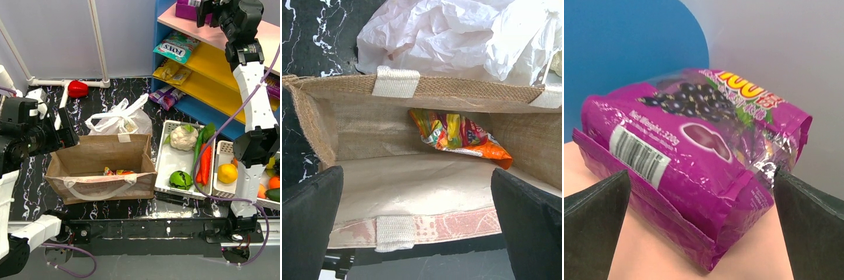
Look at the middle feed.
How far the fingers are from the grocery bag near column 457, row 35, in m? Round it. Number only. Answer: 0.20
